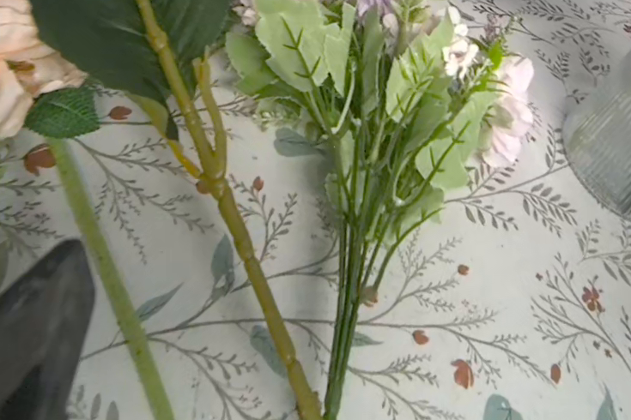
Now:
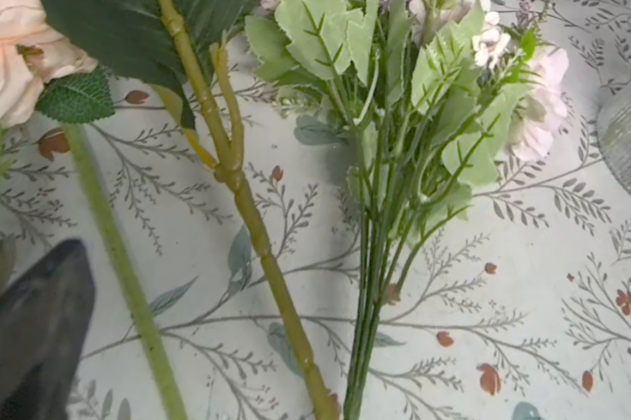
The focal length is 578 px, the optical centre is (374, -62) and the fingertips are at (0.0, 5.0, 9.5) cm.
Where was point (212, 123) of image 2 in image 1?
[196, 134]
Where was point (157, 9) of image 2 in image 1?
[141, 26]
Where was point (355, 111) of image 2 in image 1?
[333, 121]
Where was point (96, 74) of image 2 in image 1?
[82, 89]
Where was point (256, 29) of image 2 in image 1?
[236, 45]
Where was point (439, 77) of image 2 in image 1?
[411, 86]
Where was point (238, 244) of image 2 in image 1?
[221, 252]
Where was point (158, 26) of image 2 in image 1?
[142, 42]
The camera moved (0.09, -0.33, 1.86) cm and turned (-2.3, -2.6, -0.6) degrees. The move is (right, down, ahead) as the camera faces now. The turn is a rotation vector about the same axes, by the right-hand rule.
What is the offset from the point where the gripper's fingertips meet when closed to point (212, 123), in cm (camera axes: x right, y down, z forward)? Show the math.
In image 1: (196, 134)
Lens distortion: small
Without the rotation = (196, 134) rotated by (2.3, 2.6, 0.6) degrees = (225, 104)
Shift in y = 104 - 123 = -19 px
Pixels from centre = 104 - (-62) = 166 px
Depth = (focal length * move down - pixels from centre * move ahead) / shift = (578 * (-0.33) - 166 * 1.86) / (-19) = (-190.74 - 308.76) / (-19) = -499.5 / (-19) = 26.3 cm
Right of the camera ~ -7.4 cm
Down from the camera ~ 7.9 cm
From the fingertips = (right, down, depth) - fingertips = (-7.4, 7.9, 26.3) - (0.0, 5.0, 9.5) = (-7.4, 2.9, 16.8) cm
Is that point where the fingertips would close? no
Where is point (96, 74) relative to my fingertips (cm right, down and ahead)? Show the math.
In image 1: (82, 89)
Lens distortion: small
Without the rotation = (82, 89) rotated by (2.3, 2.6, 0.6) degrees = (115, 59)
Shift in x = 115 - 96 = 19 px
Pixels from centre = 115 - 374 = -259 px
Depth = (focal length * move right - pixels from centre * move ahead) / shift = (578 * 0.09 - (-259) * 1.86) / 19 = (52.02 - (-481.74)) / 19 = 533.76 / 19 = 28.1 cm
Right of the camera ~ -13.6 cm
Down from the camera ~ 6.2 cm
From the fingertips = (right, down, depth) - fingertips = (-13.6, 6.2, 28.1) - (0.0, 5.0, 9.5) = (-13.6, 1.2, 18.6) cm
Is that point where the fingertips would close? no
